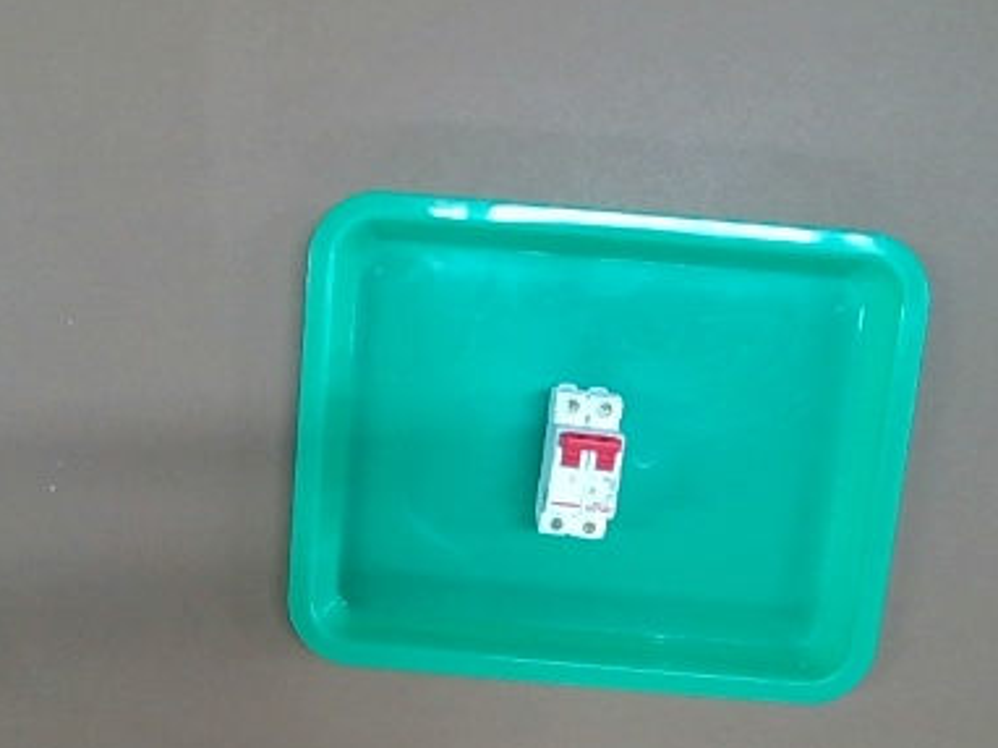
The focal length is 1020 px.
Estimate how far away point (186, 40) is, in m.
0.553
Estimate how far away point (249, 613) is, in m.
0.603
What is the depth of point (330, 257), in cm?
54.0
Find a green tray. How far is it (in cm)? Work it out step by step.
Position in the image: (382, 425)
Edges: (296, 423), (905, 474)
Size in the image = √((905 - 296)² + (474 - 423)²) = 611 px
Physical size ≈ 33.3 cm
Distance from the camera = focal length × physical size / size in the image = 1020 × 33.3 / 611 = 55.6 cm
